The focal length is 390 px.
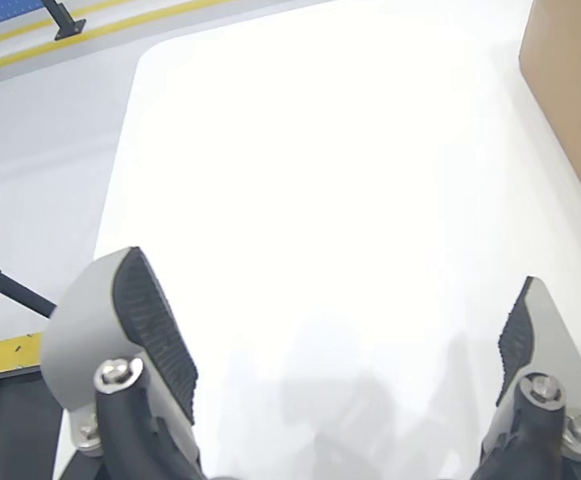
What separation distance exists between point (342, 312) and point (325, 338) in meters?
0.017

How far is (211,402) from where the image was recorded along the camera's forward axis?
19.6cm

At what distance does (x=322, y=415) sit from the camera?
179 millimetres

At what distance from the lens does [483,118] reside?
10.31 inches

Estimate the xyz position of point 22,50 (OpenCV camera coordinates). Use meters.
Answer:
(-1.281, -0.902, 1.940)

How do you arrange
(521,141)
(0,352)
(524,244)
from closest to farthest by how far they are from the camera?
1. (524,244)
2. (521,141)
3. (0,352)

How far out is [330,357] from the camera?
194 millimetres

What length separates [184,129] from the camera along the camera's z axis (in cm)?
32.7

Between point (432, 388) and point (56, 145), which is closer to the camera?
point (432, 388)

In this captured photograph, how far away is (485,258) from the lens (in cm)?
20.4

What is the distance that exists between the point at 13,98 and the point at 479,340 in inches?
84.31

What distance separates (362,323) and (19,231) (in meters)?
1.364

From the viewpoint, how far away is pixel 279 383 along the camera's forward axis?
19.3 cm

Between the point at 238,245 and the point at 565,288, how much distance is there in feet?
0.612

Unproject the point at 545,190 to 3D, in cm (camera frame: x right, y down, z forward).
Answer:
(15.3, -3.0, 21.7)

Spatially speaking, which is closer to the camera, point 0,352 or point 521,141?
point 521,141

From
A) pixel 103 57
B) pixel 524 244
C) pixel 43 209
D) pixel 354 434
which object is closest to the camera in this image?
pixel 354 434

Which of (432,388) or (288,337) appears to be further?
(288,337)

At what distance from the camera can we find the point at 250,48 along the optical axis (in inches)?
14.82

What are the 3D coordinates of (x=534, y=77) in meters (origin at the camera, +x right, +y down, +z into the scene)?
(0.171, -0.115, 0.256)

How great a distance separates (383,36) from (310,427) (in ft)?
1.069

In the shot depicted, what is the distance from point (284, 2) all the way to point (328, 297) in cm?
186.6

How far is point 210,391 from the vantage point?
199mm
